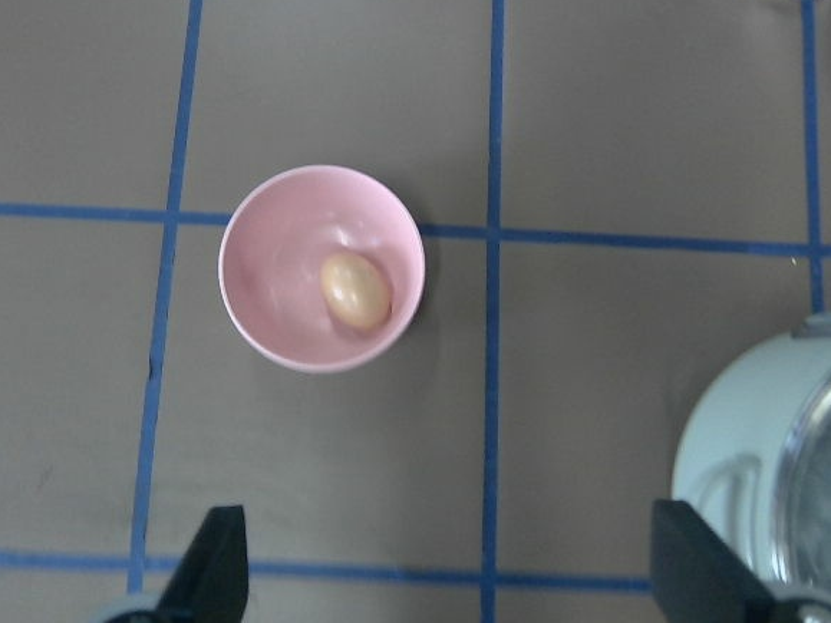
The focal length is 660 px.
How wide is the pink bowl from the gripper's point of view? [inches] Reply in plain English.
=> The width of the pink bowl is 5.3 inches.
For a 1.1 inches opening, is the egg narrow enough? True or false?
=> False
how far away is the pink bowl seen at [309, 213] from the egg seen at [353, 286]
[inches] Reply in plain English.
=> The vector from the egg seen at [353, 286] to the pink bowl seen at [309, 213] has a length of 2.6 inches.
